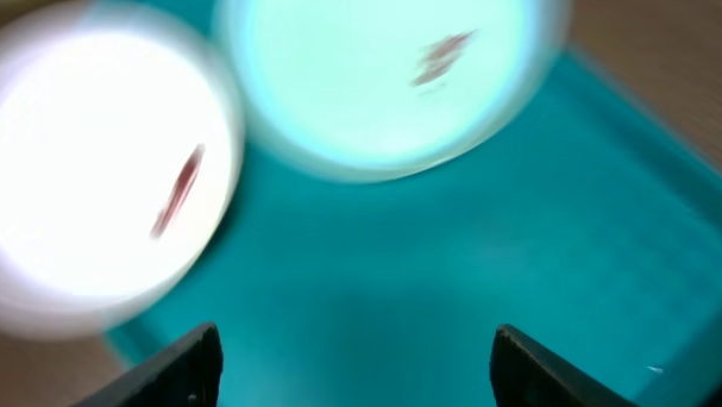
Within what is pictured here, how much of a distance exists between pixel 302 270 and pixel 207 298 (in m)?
0.06

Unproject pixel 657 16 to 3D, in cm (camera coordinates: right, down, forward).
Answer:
(17.3, -10.9, 22.6)

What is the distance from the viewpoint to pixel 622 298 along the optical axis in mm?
210

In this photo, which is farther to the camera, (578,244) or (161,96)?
(161,96)

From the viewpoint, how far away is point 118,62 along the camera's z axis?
25.2 centimetres

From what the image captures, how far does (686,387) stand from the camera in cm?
20.1

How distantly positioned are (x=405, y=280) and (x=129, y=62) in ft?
0.75

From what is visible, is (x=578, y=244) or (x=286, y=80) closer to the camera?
(x=578, y=244)

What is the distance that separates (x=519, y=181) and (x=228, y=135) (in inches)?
6.97

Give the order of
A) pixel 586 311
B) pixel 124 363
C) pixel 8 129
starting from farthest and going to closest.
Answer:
pixel 8 129 → pixel 124 363 → pixel 586 311

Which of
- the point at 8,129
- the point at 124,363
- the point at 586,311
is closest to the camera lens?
the point at 586,311

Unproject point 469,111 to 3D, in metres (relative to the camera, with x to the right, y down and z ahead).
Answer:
(0.064, -0.054, 0.229)

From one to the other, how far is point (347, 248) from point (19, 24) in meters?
0.28

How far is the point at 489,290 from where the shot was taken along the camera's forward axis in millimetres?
217

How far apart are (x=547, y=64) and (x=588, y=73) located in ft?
0.08

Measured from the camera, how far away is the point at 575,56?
22.7 cm

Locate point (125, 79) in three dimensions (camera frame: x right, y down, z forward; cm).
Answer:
(-15.6, -8.2, 25.1)

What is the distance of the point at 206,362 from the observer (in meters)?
0.09

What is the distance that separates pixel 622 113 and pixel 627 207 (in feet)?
0.18

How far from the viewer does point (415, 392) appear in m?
0.21

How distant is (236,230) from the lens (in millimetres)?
234

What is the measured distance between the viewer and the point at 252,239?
232 millimetres
